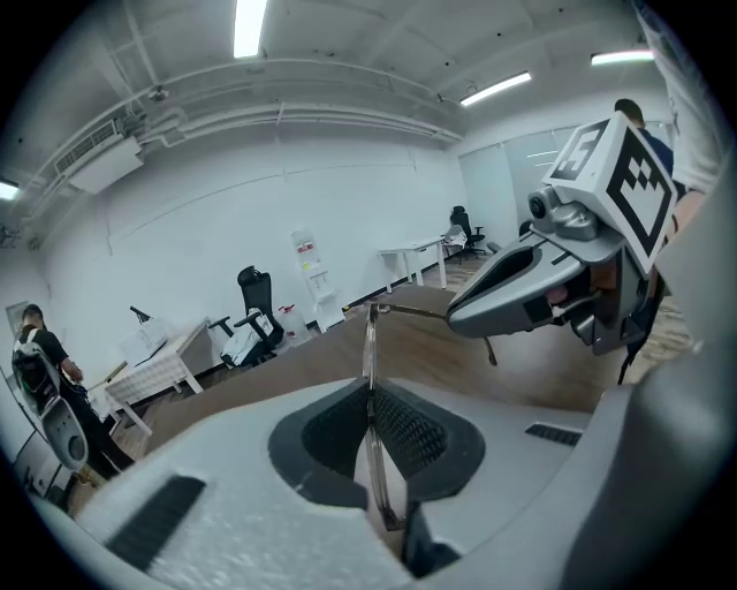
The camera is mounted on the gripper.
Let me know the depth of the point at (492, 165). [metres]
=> approximately 2.73 metres
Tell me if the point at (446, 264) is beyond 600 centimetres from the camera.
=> nope
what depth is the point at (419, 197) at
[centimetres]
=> approximately 310 centimetres
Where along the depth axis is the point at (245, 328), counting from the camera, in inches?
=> approximately 57 inches
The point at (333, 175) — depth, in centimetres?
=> approximately 223 centimetres
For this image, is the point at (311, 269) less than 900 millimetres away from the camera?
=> nope
